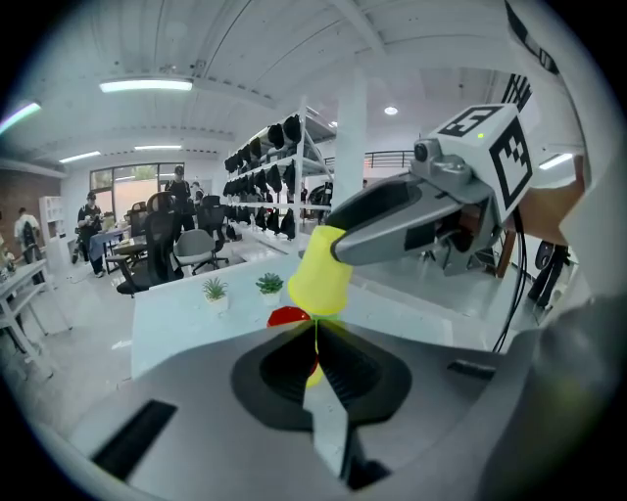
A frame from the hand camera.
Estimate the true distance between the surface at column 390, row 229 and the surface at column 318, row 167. 156.8 cm
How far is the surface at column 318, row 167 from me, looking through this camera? 142.1 cm
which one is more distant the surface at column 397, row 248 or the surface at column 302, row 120 The surface at column 302, row 120
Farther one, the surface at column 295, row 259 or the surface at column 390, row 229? The surface at column 295, row 259
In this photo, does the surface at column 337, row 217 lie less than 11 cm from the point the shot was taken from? Nope
